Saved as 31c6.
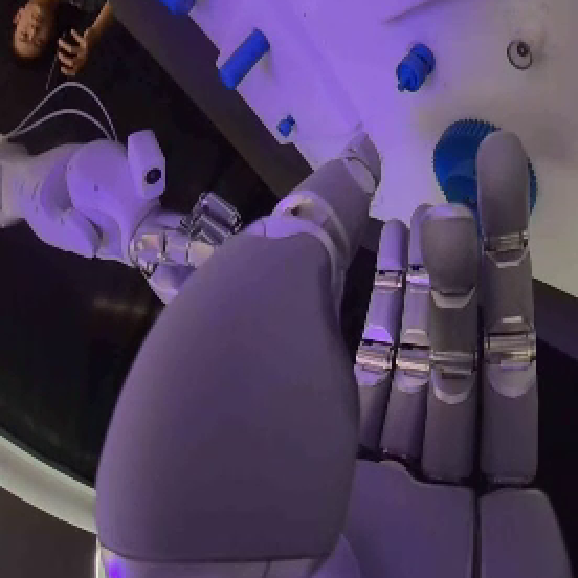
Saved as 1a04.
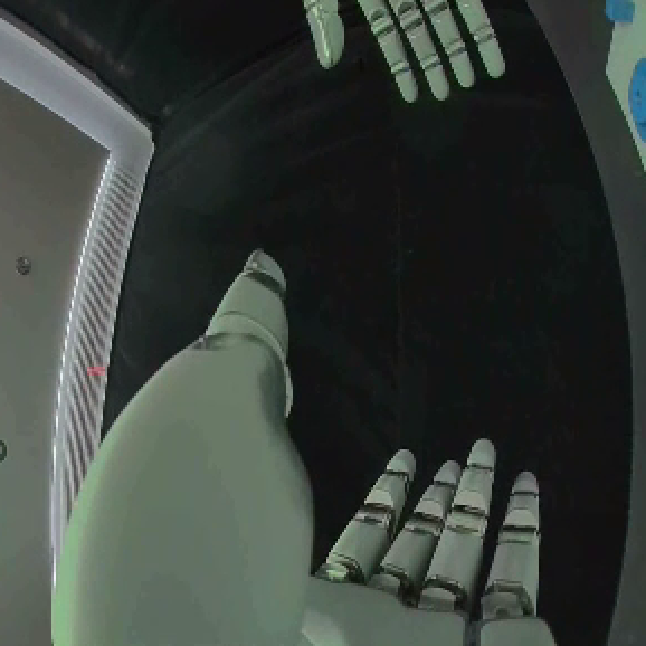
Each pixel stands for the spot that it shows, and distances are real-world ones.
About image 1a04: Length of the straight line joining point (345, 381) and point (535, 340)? 35.9 centimetres.
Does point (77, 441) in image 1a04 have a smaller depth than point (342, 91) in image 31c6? No.
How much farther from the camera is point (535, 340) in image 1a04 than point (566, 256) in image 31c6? 33.3 centimetres.
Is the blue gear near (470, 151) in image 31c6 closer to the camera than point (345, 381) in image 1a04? Yes.
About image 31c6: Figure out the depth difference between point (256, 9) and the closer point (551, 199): 5.7 centimetres.
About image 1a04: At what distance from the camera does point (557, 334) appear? 43.7 centimetres.
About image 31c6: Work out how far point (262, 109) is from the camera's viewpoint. 29.2 centimetres.
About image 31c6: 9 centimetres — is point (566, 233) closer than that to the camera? No.
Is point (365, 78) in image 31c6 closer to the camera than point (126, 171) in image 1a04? Yes.
